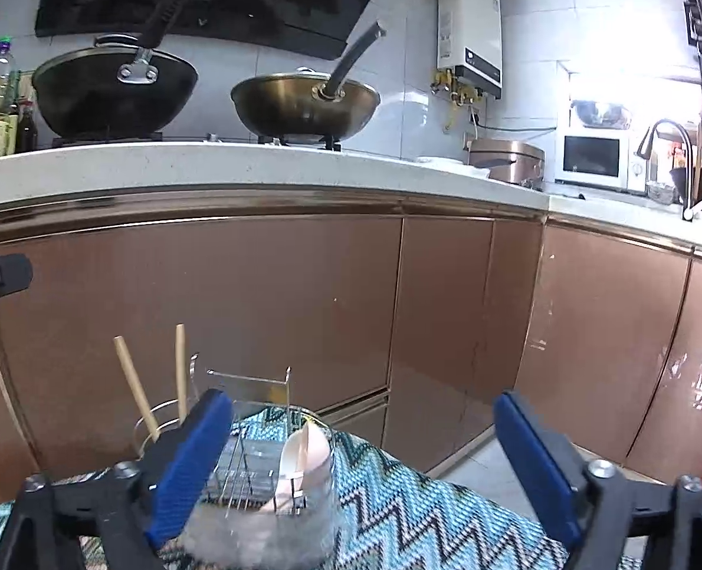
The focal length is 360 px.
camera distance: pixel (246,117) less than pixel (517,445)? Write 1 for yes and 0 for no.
0
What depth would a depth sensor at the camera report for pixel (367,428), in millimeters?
About 622 mm.
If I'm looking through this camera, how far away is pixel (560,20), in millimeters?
About 1131 mm.
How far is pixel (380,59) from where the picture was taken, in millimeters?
About 1136 mm.
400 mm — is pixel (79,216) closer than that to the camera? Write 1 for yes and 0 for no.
1
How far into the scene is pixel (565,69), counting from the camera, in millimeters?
About 1199 mm.
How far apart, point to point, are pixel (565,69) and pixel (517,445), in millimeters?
About 1750 mm.
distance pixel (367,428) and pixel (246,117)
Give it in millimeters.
About 674 mm.
